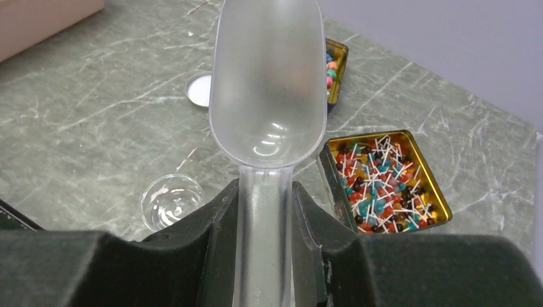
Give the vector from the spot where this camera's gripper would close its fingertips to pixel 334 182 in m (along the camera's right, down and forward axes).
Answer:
(0.098, 0.030, 0.293)

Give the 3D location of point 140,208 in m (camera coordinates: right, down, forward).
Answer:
(-0.202, 0.083, 0.409)

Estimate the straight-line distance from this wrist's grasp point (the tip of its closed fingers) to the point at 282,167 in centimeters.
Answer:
1.8

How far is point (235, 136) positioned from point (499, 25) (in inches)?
25.76

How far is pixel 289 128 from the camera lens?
5.76 inches

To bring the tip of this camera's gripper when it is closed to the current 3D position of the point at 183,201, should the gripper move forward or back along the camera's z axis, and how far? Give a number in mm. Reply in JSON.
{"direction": "forward", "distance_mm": 276}

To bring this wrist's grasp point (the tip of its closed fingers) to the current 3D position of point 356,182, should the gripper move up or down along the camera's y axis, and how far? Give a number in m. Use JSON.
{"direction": "down", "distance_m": 0.034}

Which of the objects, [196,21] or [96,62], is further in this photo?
[196,21]

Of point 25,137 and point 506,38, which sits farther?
point 506,38

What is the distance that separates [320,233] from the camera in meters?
0.078

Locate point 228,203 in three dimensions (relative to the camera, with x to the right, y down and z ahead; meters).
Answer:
(-0.018, 0.019, 0.106)

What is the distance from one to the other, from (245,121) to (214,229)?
7.4cm

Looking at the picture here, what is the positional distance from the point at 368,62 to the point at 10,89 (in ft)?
2.285

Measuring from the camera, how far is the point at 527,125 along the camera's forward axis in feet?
2.113

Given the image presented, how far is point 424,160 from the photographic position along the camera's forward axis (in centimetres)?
48.0

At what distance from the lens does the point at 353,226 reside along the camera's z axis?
0.403m

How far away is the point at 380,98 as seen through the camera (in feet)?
1.970

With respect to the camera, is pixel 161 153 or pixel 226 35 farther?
pixel 161 153

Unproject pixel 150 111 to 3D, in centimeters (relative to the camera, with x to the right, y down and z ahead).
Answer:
(-22.3, -7.2, 48.8)

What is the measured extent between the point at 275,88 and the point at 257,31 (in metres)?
0.032

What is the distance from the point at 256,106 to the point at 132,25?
57.4cm

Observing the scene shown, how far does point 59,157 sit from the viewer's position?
1.394 ft

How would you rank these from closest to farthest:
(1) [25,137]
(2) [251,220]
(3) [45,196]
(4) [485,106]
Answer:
(2) [251,220] < (3) [45,196] < (1) [25,137] < (4) [485,106]

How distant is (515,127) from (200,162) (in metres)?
0.703

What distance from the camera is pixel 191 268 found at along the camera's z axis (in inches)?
2.20

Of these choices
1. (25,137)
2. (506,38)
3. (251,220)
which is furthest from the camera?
(506,38)

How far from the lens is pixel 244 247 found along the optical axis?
12.9cm
